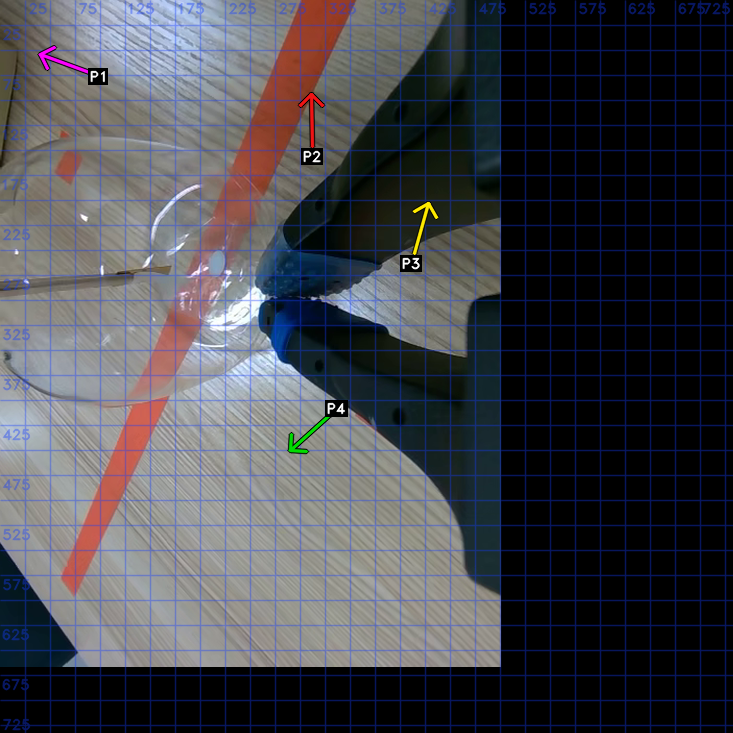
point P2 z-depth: 15.0cm
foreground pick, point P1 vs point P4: point P4
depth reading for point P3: 8.4cm
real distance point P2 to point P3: 9.1cm
